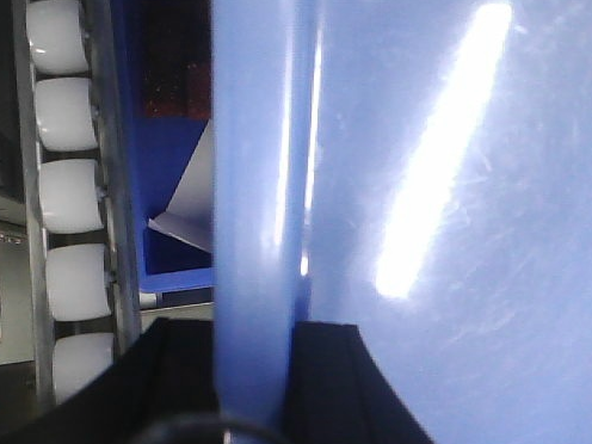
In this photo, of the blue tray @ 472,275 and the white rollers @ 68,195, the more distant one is the white rollers.
